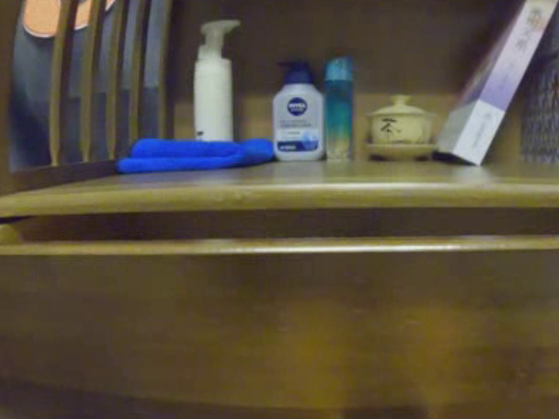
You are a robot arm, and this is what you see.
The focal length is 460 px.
### Estimate the depth separation of the blue-capped bottle at [298, 113] relative to point [218, 259]. Reply in plain English.
by 46.2 cm

### Find the depth of point [298, 338]. Reply in plain English.
Its depth is about 14.4 cm.

### From where this photo was taken, how far away is the white pump bottle at [213, 82]? Reply in plain English.
Close to 57.3 cm.

